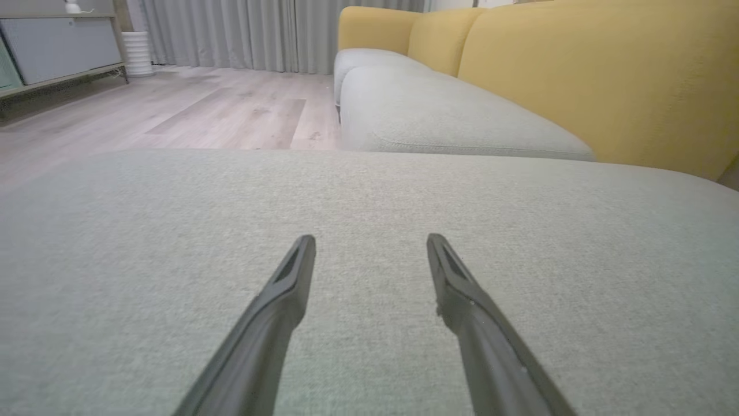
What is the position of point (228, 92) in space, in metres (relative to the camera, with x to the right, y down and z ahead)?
(-1.094, -0.995, 2.164)

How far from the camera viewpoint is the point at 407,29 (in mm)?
2313

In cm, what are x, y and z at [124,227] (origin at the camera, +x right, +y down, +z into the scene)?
(-19.0, 0.6, 21.3)

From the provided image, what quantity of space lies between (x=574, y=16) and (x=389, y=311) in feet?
3.44

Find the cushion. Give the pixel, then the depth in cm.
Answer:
[519,242], 22.6 cm

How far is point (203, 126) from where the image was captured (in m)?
1.49

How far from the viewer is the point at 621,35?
0.63 m

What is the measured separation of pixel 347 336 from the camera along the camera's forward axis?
155 mm

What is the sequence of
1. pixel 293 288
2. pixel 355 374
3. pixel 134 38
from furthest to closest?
pixel 134 38 → pixel 355 374 → pixel 293 288

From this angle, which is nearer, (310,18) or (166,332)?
(166,332)

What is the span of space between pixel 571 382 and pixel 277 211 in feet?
0.75

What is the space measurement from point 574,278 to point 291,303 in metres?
0.21

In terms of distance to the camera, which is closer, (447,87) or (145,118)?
(447,87)

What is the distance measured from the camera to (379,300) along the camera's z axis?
174 millimetres

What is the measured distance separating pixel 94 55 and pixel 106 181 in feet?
8.23

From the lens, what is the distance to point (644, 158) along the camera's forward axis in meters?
0.61

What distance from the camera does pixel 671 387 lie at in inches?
5.65

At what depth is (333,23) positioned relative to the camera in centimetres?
296.5

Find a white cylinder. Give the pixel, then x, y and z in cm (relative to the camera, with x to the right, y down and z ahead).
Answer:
(138, 54), at (-199.6, -144.1, 233.2)
